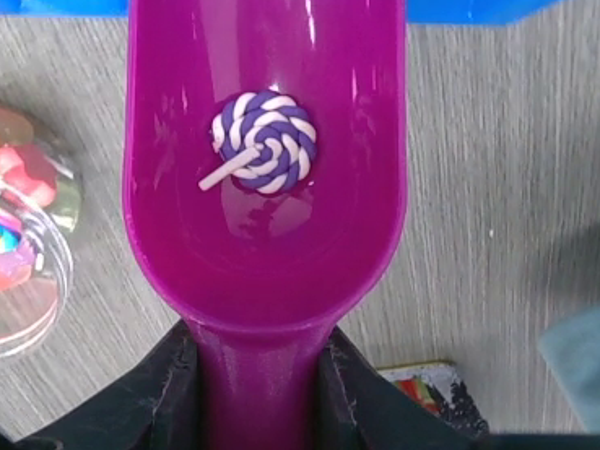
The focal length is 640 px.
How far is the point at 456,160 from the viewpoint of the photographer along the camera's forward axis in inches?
11.41

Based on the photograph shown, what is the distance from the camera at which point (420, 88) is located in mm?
265

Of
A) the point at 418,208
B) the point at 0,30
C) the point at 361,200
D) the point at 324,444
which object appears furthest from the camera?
the point at 418,208

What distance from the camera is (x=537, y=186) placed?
0.31 m

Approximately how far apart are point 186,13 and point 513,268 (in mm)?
258

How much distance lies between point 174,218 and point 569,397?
0.23m

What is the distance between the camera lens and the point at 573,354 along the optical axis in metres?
0.29

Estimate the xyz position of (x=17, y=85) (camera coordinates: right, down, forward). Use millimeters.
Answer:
(-104, -52, 232)

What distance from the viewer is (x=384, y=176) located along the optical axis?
0.13 m

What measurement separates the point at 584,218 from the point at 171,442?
0.973 ft

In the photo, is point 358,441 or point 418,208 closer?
point 358,441

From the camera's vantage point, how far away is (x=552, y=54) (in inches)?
10.51

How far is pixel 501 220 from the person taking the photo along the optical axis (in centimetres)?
31.7

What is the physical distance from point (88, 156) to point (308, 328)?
170 millimetres

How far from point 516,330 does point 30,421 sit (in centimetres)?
28.0

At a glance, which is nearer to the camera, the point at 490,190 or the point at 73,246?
the point at 73,246

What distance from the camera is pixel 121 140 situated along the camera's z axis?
9.96 inches

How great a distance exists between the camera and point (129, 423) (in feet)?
0.26

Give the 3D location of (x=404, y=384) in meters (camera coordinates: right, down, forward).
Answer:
(0.059, 0.090, 0.358)

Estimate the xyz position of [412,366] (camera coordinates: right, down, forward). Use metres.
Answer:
(0.065, 0.082, 0.368)

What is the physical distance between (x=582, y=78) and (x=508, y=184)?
5.6 cm

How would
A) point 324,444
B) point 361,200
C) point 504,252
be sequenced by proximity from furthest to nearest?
1. point 504,252
2. point 361,200
3. point 324,444

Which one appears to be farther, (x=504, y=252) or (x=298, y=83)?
(x=504, y=252)
